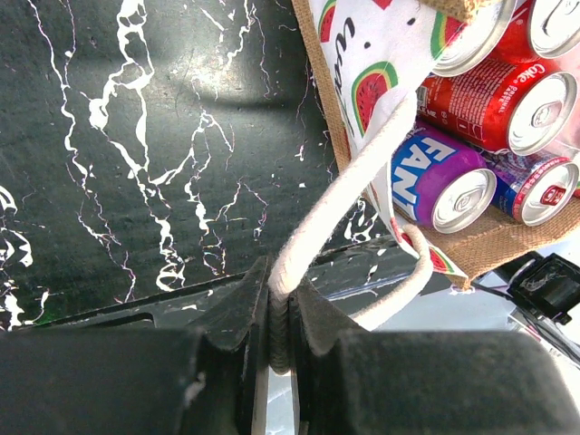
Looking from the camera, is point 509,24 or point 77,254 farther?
point 77,254

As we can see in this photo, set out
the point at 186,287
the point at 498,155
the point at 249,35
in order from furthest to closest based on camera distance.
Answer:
the point at 186,287, the point at 498,155, the point at 249,35

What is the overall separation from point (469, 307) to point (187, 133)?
64.6cm

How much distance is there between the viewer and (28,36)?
195mm

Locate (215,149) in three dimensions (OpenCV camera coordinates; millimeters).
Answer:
(-54, -56, 280)

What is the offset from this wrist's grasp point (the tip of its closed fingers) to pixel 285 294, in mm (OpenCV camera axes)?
(2, 3, -45)

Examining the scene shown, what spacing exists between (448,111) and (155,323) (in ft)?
1.110

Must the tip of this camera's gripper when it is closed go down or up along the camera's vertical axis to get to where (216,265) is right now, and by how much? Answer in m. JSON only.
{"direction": "down", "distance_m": 0.026}

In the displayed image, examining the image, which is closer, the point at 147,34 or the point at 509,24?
the point at 509,24

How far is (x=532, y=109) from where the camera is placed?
21.7 centimetres

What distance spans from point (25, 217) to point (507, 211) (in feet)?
1.152

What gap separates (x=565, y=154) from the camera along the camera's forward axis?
0.246 m

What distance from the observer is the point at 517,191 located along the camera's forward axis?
244 millimetres

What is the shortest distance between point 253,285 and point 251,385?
0.053m

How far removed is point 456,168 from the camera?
235 mm

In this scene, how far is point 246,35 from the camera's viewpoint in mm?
239

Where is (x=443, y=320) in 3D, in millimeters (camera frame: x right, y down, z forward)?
(304, 191, 670)

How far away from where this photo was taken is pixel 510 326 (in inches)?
33.46

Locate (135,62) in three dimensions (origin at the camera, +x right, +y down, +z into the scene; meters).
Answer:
(-0.094, -0.099, 0.223)

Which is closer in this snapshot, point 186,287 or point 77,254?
point 77,254

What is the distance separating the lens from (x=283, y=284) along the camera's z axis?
0.344 feet

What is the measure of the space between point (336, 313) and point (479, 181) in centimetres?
20.3

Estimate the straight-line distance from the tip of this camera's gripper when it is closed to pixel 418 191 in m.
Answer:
0.142

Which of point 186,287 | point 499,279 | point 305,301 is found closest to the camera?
point 305,301

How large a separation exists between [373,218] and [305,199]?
0.102 metres

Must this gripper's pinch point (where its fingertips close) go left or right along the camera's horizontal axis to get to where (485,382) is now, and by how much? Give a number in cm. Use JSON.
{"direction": "right", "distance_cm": 2.0}

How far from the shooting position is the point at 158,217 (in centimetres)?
29.6
